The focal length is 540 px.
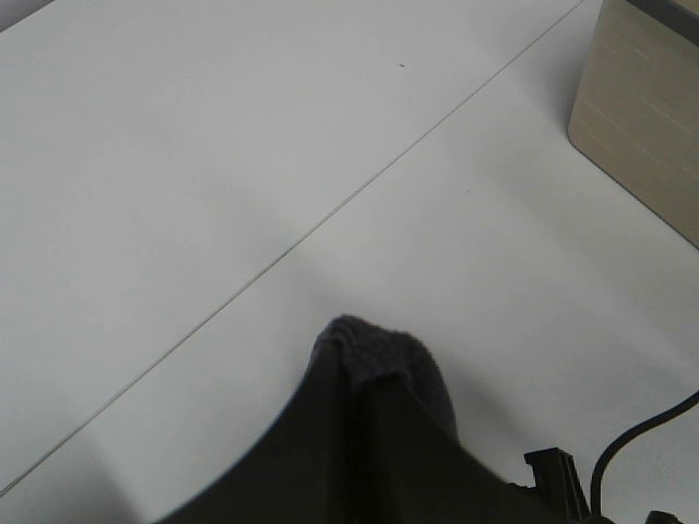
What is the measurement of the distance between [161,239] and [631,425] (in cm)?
48.7

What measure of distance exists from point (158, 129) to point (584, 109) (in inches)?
19.13

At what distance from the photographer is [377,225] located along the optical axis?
57.2 centimetres

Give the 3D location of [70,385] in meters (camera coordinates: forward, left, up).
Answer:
(0.524, 0.267, -0.142)

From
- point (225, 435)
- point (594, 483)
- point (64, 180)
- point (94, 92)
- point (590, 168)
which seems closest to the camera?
point (594, 483)

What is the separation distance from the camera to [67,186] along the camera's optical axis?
64.2cm

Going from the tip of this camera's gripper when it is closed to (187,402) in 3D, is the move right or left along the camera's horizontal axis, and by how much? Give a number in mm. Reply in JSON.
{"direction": "left", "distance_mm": 149}

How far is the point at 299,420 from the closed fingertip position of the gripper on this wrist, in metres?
0.038

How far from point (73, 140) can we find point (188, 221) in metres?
0.208

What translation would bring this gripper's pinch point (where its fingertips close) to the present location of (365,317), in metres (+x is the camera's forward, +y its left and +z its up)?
(0.403, -0.017, -0.045)

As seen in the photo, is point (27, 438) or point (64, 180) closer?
point (27, 438)

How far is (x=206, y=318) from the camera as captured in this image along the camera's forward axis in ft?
1.780

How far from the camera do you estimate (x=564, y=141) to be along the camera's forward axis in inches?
23.43

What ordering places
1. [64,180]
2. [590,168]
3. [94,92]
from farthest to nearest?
[94,92] > [64,180] > [590,168]

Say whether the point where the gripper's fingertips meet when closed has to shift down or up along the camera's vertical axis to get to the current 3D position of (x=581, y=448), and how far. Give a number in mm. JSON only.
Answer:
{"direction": "down", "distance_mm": 141}

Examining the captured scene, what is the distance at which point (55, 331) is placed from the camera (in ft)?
1.815

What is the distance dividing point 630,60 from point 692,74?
0.186 ft

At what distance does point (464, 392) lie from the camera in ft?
1.573

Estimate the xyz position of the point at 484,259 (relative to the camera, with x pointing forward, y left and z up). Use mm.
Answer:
(539, -137, -21)

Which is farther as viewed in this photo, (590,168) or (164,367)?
(590,168)

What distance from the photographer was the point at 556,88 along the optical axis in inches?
24.86

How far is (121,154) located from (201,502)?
66.1cm

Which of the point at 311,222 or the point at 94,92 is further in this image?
the point at 94,92

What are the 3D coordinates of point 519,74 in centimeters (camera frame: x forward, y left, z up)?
(64.9, -20.6, 19.6)

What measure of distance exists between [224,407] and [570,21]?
608mm

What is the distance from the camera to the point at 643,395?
46.2 cm

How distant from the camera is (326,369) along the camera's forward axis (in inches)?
3.98
